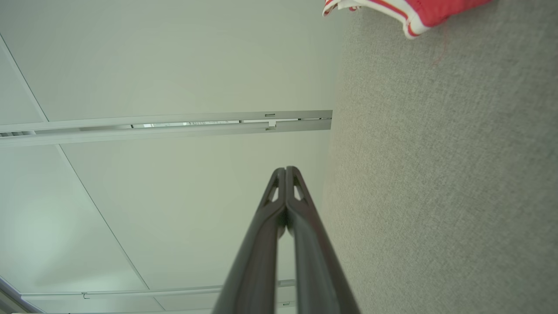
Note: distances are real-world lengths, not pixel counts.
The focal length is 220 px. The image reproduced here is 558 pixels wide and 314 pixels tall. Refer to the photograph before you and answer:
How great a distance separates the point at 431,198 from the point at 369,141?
0.338 ft

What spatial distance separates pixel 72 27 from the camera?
555 mm

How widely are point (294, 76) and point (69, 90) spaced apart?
2.294 feet

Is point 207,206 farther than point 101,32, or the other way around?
point 207,206

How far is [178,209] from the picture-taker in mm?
904

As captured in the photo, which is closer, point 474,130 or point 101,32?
point 474,130

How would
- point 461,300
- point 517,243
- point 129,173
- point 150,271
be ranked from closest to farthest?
point 517,243, point 461,300, point 129,173, point 150,271

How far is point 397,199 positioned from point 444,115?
0.303 feet

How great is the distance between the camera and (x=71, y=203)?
83.5cm

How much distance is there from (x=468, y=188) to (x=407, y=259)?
98 mm

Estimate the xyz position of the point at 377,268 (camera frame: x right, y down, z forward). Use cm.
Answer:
(11.6, 13.3, 25.3)

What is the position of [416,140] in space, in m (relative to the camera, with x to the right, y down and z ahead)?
(0.114, -0.014, 0.178)

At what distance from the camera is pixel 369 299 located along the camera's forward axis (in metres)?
0.278

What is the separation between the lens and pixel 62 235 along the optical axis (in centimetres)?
92.0

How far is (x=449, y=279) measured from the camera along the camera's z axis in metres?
0.154

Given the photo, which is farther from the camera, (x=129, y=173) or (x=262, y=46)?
(x=129, y=173)

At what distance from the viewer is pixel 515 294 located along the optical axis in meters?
0.111

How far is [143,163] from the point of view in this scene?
0.780 metres

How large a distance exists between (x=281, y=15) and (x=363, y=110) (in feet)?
1.544

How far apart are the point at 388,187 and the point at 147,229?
1.051m

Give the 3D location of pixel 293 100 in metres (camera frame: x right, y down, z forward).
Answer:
(0.045, -0.188, 0.718)

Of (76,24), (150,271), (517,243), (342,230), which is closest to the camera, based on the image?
(517,243)

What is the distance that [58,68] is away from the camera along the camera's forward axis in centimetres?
60.2
